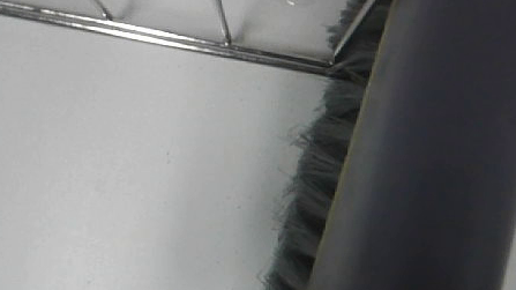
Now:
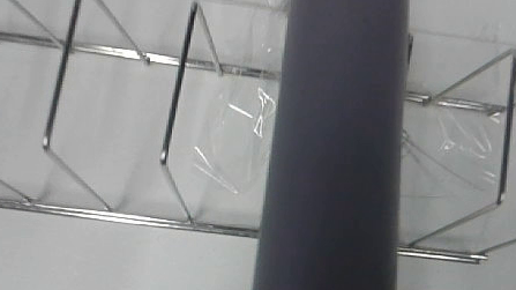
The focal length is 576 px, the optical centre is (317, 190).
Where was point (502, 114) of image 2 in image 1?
out of view
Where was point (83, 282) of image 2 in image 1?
[77, 122]
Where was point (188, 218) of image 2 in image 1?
[226, 39]
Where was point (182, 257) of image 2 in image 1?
[216, 95]
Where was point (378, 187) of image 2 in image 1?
moved
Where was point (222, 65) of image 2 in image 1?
out of view
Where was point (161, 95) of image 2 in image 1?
out of view
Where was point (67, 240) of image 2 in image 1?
[51, 60]
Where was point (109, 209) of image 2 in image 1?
[108, 17]
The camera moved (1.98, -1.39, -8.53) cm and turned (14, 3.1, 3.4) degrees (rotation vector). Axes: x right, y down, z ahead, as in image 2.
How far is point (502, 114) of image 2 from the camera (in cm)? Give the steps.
In image 1: out of view, so can't triangulate
Depth by eye ~ 30.8 cm
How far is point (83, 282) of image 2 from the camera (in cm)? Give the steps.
In image 1: (77, 122)
Lens distortion: small
Without the rotation = (77, 122) rotated by (-14, -3.1, -3.4) degrees = (39, 279)
Shift in x = 39 - 83 = -44 px
Pixels from centre = 39 - 317 = -278 px
Depth = (focal length * move right - pixels from centre * move ahead) / shift = (576 * 1.98 - (-278) * (-8.53)) / (-44) = (1140.48 - 2371.34) / (-44) = -1230.86 / (-44) = 28.0 cm
